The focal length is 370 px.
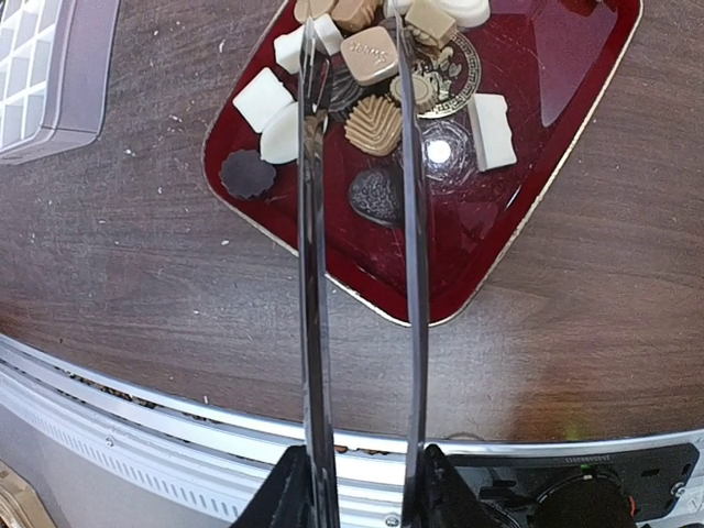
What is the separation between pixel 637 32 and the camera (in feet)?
0.48

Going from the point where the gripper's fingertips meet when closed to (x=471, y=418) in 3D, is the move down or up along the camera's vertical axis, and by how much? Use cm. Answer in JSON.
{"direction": "down", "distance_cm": 4.1}

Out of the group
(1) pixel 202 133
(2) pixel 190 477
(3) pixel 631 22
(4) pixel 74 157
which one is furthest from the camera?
(2) pixel 190 477

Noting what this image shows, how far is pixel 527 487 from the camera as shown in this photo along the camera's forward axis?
19.6 cm

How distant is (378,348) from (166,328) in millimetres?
154

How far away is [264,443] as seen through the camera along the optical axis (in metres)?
0.24

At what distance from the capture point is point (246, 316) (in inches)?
8.91

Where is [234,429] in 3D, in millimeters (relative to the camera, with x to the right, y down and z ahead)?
(-91, 125, 249)

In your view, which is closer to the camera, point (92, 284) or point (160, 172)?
point (160, 172)

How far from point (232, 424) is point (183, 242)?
13.6 centimetres

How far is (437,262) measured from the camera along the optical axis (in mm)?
192

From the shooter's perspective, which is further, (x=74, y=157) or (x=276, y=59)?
(x=74, y=157)

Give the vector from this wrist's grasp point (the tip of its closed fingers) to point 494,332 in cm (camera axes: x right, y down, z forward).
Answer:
(7.4, -1.5, 10.3)

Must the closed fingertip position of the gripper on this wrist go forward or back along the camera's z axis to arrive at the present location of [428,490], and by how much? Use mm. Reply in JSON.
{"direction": "back", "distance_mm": 19}

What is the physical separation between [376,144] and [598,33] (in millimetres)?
146

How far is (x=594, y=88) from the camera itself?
0.483 feet

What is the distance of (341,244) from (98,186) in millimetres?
204

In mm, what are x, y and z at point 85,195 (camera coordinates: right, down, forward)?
(-222, -54, 245)

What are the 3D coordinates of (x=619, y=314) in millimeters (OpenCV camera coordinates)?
(150, 30, 176)

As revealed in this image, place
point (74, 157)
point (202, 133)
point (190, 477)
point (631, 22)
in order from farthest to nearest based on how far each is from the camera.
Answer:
point (190, 477) → point (74, 157) → point (202, 133) → point (631, 22)

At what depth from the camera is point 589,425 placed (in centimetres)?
18.9

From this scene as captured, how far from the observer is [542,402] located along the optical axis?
194 millimetres

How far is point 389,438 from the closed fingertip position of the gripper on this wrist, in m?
0.14

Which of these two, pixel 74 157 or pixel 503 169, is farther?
pixel 74 157

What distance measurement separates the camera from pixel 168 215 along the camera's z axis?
0.748 ft

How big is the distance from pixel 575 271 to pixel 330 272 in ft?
0.43

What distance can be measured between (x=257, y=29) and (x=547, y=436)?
311mm
